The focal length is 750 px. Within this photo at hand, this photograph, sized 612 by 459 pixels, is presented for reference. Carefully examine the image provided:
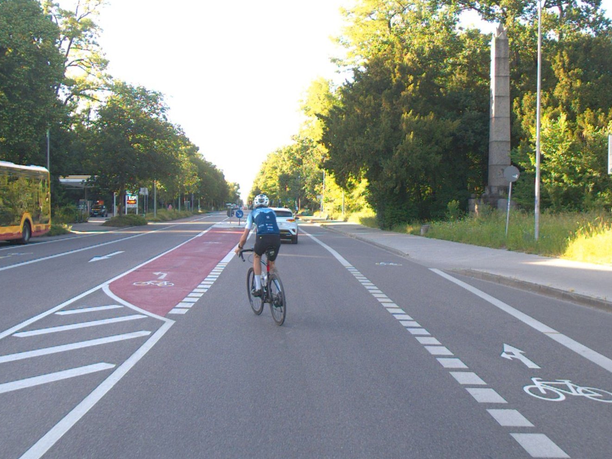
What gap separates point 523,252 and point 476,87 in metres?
26.1

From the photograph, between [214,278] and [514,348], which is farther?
[214,278]

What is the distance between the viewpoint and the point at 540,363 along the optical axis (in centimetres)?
794

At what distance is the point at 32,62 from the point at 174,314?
97.7 ft

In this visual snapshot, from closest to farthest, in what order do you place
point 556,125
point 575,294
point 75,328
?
point 75,328
point 575,294
point 556,125

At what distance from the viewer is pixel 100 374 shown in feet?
22.6

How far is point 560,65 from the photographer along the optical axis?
43755 millimetres

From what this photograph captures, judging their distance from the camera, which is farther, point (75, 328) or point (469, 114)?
point (469, 114)

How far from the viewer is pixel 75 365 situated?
23.6 feet

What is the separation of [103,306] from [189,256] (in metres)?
10.7

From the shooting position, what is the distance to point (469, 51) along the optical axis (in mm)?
46211

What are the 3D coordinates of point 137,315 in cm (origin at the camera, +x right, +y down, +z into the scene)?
(-236, 116, 1050)

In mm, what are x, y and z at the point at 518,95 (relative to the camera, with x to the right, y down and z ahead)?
(13010, -7805, 45485)

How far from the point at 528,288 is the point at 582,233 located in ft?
28.0

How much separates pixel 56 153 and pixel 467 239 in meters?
36.2

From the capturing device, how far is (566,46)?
43641mm

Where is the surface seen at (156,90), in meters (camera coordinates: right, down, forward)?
(-12.34, -10.95, 61.27)

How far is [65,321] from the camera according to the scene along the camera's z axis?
9.85 meters

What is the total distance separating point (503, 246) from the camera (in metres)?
28.4

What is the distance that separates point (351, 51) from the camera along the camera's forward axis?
189 feet

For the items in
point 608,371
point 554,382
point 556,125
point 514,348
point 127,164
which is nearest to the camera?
point 554,382

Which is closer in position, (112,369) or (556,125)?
(112,369)

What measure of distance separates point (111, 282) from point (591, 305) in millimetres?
8973
